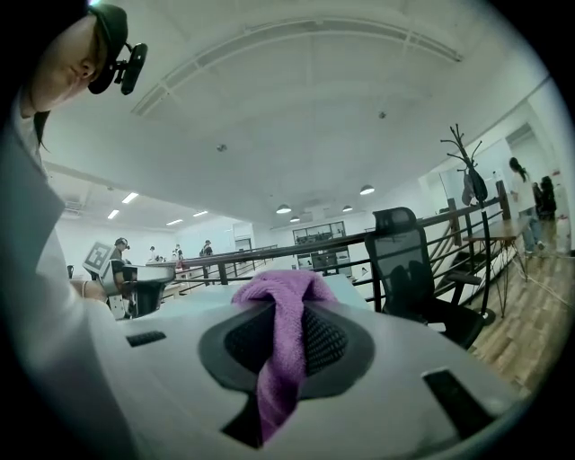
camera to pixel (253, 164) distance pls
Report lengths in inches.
133.9 in
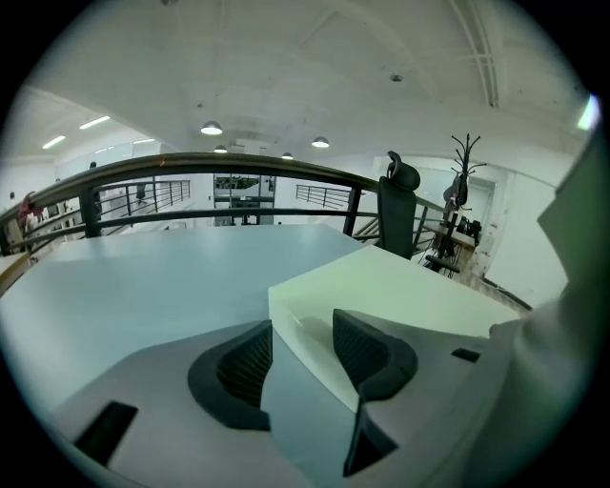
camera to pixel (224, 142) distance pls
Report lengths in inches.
166.8 in
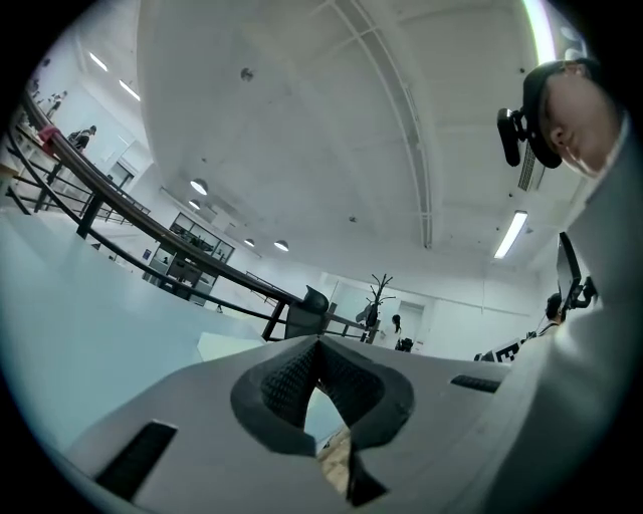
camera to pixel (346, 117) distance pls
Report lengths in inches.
76.0 in
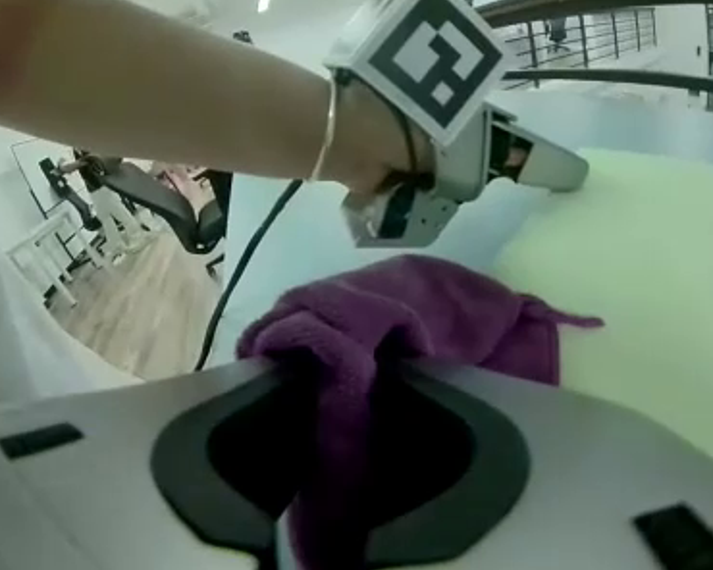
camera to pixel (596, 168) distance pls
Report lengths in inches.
7.8 in
